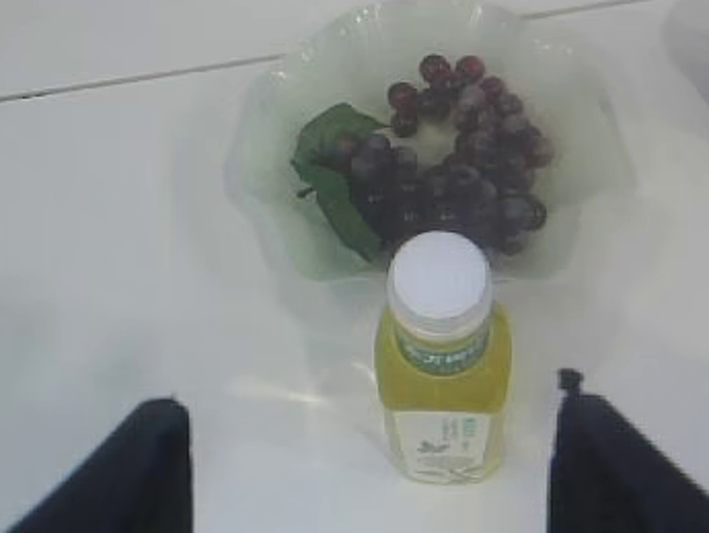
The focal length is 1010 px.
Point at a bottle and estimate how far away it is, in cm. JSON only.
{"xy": [444, 338], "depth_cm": 39.4}
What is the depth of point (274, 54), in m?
0.712
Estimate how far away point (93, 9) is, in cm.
74.9
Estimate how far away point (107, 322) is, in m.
0.620
